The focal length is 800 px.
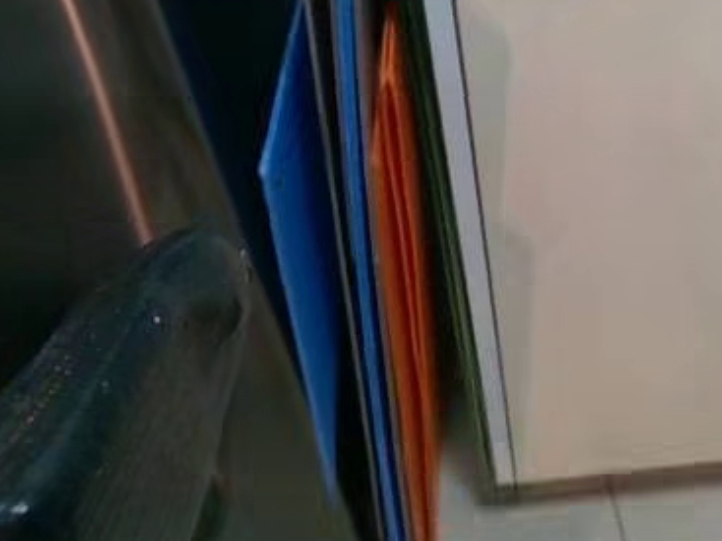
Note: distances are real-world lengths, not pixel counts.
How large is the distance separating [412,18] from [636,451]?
560 mm

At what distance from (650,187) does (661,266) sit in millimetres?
91

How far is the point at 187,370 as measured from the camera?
8.4cm

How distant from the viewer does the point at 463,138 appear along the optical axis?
1.874ft

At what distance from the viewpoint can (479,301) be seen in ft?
2.271

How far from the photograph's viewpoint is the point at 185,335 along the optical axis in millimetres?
82

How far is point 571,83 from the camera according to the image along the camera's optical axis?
0.532 meters

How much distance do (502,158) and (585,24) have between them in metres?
0.120

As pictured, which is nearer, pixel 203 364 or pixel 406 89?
pixel 203 364

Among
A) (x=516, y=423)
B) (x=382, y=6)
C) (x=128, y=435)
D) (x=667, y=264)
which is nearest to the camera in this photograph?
(x=128, y=435)

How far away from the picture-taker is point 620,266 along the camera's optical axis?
0.656 metres

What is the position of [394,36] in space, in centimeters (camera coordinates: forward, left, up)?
(51.7, -2.2, 15.4)

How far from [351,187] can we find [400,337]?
7.13 inches

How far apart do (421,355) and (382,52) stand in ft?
0.909

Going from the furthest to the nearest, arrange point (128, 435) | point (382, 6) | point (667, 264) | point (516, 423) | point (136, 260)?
point (516, 423) → point (667, 264) → point (382, 6) → point (136, 260) → point (128, 435)

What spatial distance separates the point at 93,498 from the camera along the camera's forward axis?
65mm

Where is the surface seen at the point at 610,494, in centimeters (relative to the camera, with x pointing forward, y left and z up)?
(89.1, -27.8, -24.9)

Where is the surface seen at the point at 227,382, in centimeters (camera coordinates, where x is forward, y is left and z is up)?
(10.0, 1.6, -1.3)

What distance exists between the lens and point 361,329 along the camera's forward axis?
1.806 ft

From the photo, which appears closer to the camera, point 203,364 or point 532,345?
point 203,364

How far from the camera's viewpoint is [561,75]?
20.81 inches

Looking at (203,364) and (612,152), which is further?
(612,152)
